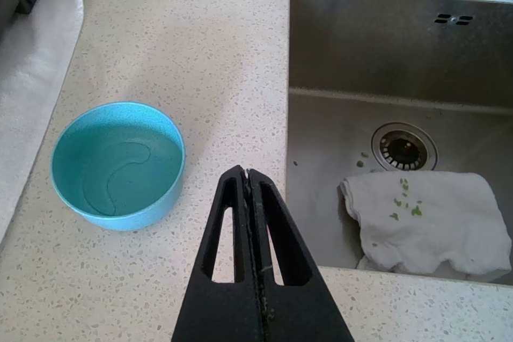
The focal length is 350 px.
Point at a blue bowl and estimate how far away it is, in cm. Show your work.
Pixel: (118, 164)
Opposite edges: (108, 229), (126, 102)
Apparent size = sqrt((126 - 108)**2 + (229 - 102)**2) = 128 px
True size ~ 11.4 cm
Depth = focal length * true size / apparent size = 350 * 11.4 / 128 = 31.2 cm
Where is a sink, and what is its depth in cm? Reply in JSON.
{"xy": [404, 65], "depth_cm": 60.7}
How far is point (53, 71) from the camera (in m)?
0.398
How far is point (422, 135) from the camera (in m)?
0.660
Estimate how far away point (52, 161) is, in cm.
29.2
